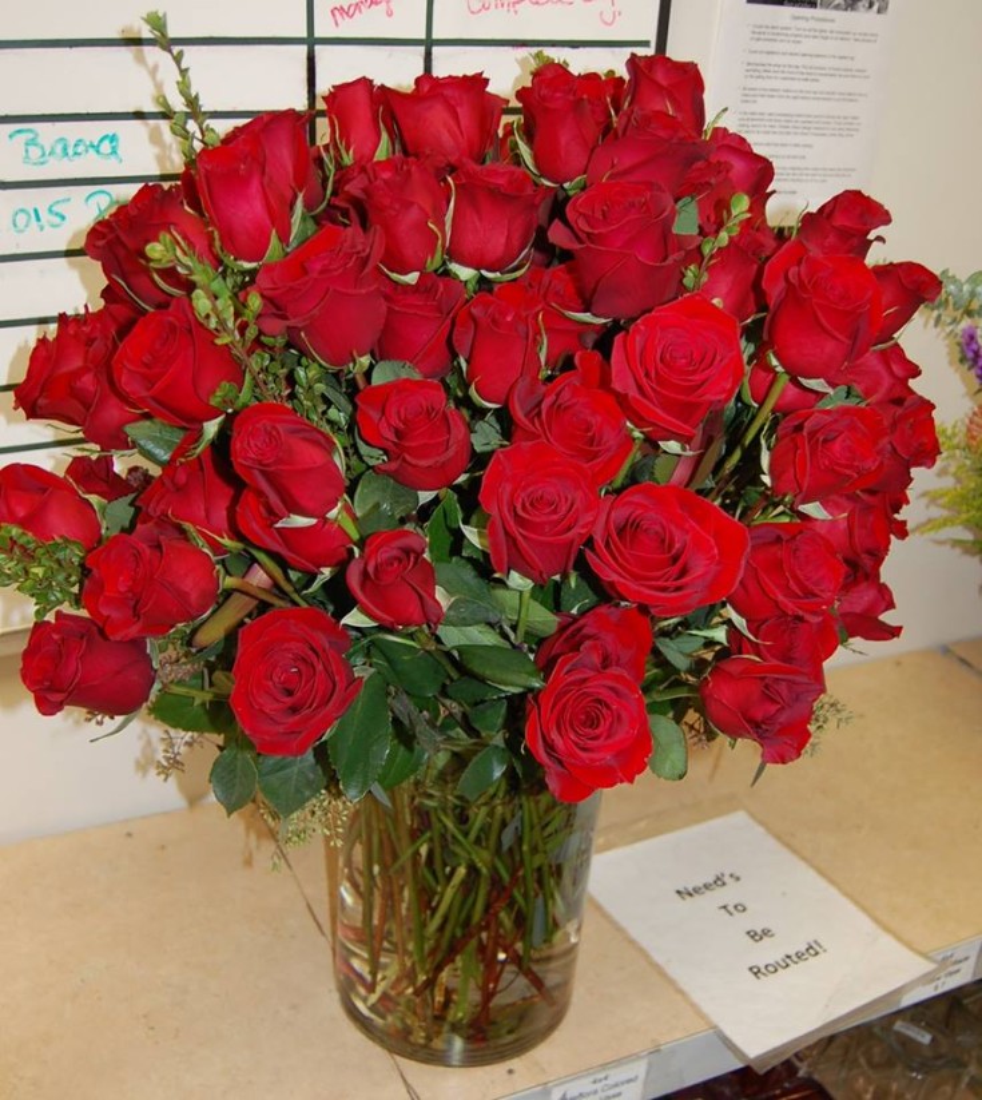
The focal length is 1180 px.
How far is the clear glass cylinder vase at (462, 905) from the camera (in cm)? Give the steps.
Opposite edges: (441, 778), (441, 1066)
Real size ≈ 19.2 cm
Size in pixels = 1066 - 778 = 288 px
Distance from the camera = focal length * real size / size in pixels = 1180 * 19.2 / 288 = 78.7 cm
